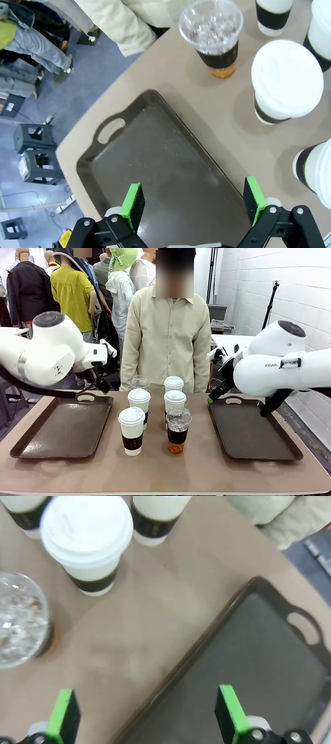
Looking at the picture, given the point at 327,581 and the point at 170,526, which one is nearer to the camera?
the point at 170,526

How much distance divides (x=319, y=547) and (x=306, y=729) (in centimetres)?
192.5

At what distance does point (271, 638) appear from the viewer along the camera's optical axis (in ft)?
1.342

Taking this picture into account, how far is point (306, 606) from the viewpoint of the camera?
442 millimetres

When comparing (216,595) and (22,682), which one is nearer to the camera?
(22,682)

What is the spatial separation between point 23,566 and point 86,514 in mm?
209

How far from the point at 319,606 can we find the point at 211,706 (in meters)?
0.313

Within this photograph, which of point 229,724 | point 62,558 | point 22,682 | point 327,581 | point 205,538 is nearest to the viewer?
point 229,724

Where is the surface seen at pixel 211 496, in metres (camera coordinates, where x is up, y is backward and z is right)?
(0.247, -0.443, 0.089)

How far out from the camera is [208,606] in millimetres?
397

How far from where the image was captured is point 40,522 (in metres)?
0.315

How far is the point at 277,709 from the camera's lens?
390 millimetres

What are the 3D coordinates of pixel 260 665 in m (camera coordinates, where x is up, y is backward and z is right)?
(-0.079, -0.396, 0.161)

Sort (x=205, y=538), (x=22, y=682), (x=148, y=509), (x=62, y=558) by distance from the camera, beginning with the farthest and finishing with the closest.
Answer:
(x=205, y=538)
(x=22, y=682)
(x=148, y=509)
(x=62, y=558)

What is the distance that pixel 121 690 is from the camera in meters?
0.347

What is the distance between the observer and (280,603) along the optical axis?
409 millimetres

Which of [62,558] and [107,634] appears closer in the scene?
[62,558]

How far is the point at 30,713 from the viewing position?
1.023 feet

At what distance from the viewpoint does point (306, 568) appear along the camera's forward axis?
1.680 meters

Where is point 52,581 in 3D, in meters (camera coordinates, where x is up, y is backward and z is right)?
(0.059, -0.352, -0.175)

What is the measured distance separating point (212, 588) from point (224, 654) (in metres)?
0.112

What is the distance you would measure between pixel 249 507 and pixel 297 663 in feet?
1.136

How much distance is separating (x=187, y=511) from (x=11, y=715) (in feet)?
1.499
